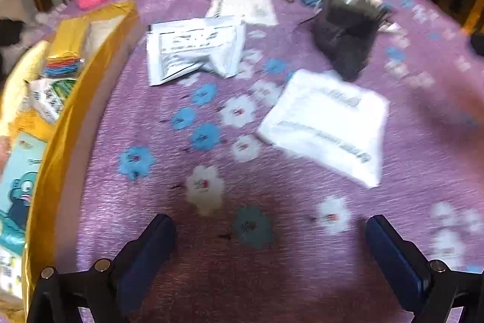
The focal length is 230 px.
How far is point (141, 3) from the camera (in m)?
0.254
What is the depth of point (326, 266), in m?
0.101
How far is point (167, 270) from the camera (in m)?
0.094
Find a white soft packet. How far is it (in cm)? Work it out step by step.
Location: (326, 123)
Endpoints: (277, 100), (382, 145)
Apparent size = √((382 - 277)² + (145 - 100)²) = 114 px
True size ≈ 7.7 cm
Depth = focal length · true size / apparent size = 230 · 7.7 / 114 = 15.5 cm
